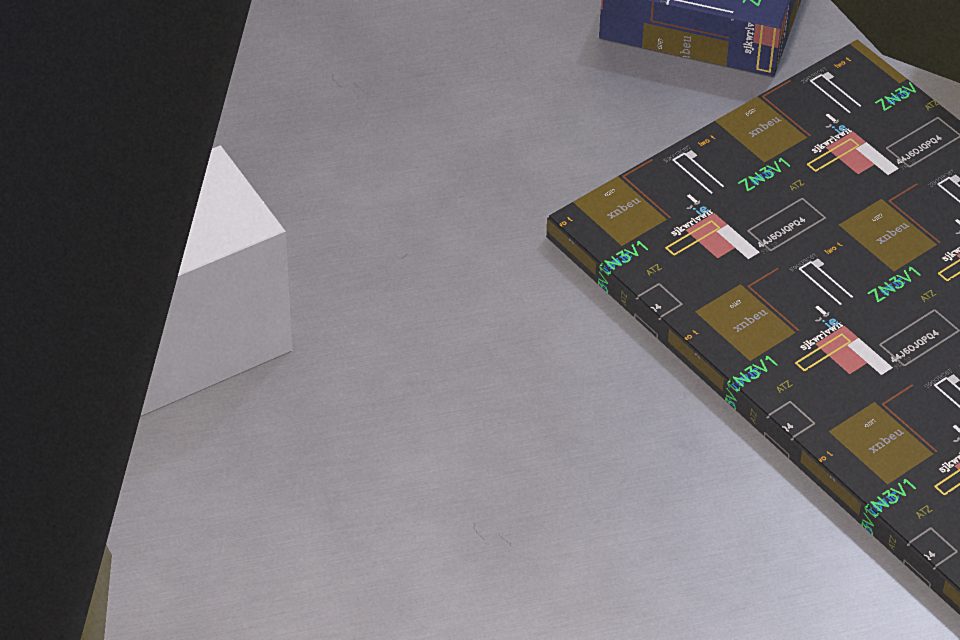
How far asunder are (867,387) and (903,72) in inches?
7.34

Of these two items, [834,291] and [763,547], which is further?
[834,291]

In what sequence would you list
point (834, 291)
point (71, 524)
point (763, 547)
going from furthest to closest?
point (834, 291), point (763, 547), point (71, 524)

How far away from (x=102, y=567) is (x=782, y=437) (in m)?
0.28

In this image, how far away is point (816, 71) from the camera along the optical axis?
1.20 meters

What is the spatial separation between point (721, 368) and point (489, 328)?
0.09 m

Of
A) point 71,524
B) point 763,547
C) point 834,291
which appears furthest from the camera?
point 834,291

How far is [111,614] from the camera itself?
3.371 ft

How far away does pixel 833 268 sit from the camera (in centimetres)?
112.6

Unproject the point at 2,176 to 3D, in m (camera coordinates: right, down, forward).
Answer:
(-0.113, -0.034, 0.686)

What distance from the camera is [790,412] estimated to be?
3.536 ft

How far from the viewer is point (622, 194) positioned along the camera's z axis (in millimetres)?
1151

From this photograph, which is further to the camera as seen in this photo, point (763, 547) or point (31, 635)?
point (763, 547)

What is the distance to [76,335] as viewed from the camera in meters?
0.72

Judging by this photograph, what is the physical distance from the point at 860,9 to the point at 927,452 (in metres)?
0.50

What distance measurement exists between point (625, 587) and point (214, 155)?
0.22 meters

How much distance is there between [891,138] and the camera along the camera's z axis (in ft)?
3.85

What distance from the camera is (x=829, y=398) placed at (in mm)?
1083

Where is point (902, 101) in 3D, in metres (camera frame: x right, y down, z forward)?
(0.173, -0.089, 1.188)

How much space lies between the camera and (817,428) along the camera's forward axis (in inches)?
42.24

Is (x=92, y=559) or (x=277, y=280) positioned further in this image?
(x=277, y=280)

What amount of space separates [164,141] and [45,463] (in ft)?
0.40

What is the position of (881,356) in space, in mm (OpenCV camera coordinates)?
(151, 14, 1097)
